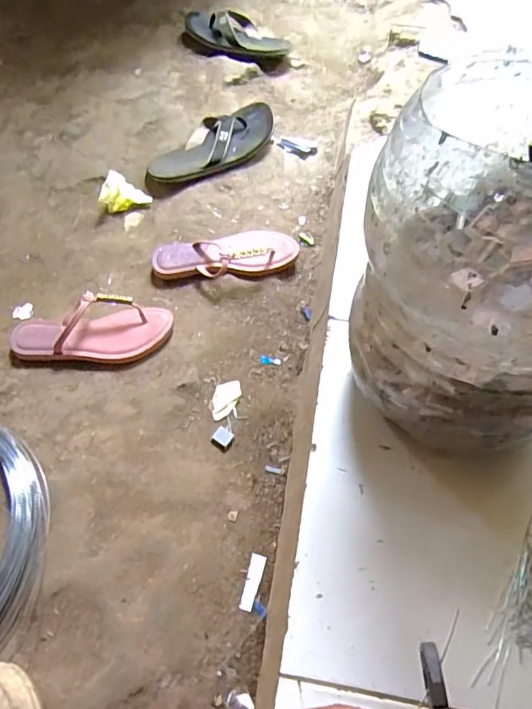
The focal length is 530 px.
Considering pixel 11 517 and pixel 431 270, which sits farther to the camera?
pixel 11 517

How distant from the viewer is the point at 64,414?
2.295 feet

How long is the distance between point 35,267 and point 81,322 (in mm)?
174

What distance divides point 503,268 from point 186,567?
0.450 m

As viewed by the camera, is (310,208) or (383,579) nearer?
(383,579)

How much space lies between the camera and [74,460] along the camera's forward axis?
2.193 feet

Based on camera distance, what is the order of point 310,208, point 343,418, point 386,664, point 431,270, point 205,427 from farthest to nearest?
1. point 310,208
2. point 205,427
3. point 343,418
4. point 386,664
5. point 431,270

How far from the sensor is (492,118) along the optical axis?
492 millimetres

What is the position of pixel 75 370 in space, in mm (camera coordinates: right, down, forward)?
(-269, 23, 742)

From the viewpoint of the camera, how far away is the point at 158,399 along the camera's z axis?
0.711 metres

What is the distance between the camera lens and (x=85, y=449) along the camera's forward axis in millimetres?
676

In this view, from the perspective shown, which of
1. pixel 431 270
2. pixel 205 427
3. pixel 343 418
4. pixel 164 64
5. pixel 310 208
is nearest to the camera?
pixel 431 270

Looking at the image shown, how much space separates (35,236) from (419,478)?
28.14 inches

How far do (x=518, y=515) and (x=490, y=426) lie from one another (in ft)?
0.405

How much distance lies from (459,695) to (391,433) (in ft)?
0.808

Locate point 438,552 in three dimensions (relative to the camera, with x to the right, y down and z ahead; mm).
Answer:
(166, 191, 508)

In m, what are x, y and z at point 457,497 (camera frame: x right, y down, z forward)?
(0.196, 0.146, 0.539)

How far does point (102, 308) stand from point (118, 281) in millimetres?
64

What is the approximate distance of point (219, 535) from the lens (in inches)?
24.56

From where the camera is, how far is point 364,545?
0.513 m

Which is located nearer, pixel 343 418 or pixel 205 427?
pixel 343 418

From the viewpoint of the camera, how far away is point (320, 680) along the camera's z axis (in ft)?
1.482

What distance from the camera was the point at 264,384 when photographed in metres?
0.736
